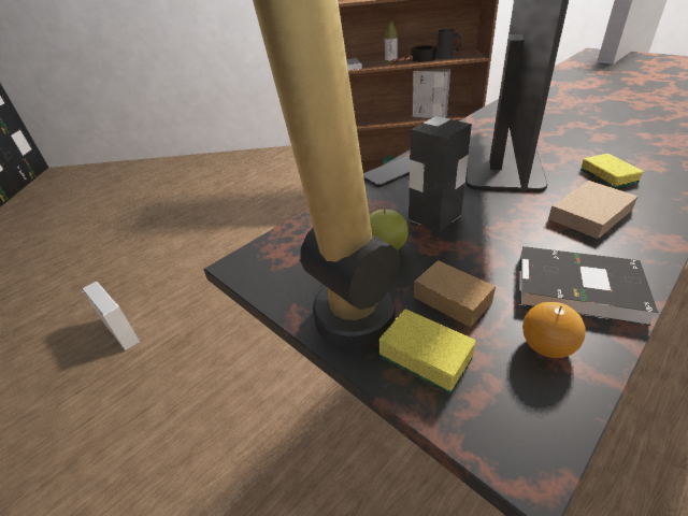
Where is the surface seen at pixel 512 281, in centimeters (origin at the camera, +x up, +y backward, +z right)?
(-3.8, -66.2, 27.4)

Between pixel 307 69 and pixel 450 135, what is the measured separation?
384 mm

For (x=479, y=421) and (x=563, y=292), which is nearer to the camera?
(x=479, y=421)

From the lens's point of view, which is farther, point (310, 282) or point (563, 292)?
point (310, 282)

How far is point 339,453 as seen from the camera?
1301 millimetres

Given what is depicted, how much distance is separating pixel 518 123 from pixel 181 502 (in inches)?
53.69

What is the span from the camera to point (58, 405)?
1527mm

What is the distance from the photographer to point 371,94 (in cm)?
210.3

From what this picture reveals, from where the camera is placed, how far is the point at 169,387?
1.551m

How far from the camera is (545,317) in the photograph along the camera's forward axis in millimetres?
514

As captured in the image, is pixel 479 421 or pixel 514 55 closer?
pixel 479 421

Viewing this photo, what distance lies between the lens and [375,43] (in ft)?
6.426

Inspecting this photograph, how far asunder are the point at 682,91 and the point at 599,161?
68.3cm

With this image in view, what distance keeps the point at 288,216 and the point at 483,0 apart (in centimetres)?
146.4

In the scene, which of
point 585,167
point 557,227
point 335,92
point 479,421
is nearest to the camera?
point 335,92

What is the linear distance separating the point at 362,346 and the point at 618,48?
165.6 cm

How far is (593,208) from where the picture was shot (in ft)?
2.470

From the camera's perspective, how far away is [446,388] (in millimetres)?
507

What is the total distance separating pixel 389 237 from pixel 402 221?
0.039m

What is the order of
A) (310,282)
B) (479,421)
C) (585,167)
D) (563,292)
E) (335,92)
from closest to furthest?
(335,92)
(479,421)
(563,292)
(310,282)
(585,167)

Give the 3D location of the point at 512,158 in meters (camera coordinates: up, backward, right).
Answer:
(0.240, -0.981, 0.406)

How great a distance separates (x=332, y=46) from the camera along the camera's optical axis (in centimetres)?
35.3

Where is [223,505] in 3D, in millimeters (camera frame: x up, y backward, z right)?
(-735, -1206, -359)
